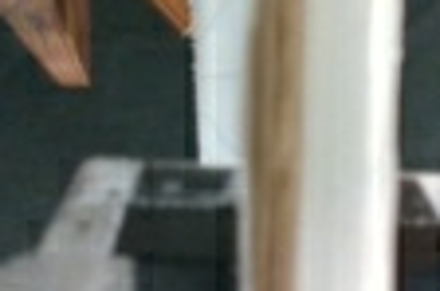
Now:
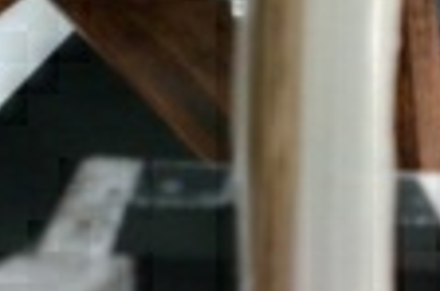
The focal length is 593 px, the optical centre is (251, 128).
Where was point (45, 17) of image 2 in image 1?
out of view
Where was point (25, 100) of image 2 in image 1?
out of view
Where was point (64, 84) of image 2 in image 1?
out of view
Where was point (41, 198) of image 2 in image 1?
out of view
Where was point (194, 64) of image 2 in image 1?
out of view
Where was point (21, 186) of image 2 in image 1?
out of view
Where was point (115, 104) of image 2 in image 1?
out of view
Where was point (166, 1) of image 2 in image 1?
out of view
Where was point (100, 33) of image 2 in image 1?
out of view
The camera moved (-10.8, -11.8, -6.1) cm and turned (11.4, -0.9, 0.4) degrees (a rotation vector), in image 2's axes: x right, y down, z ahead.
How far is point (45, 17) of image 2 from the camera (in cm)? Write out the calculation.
In image 1: out of view, so can't triangulate
Estimated depth ≈ 44.1 cm
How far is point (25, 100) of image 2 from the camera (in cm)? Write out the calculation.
In image 1: out of view, so can't triangulate
Estimated depth ≈ 58.0 cm
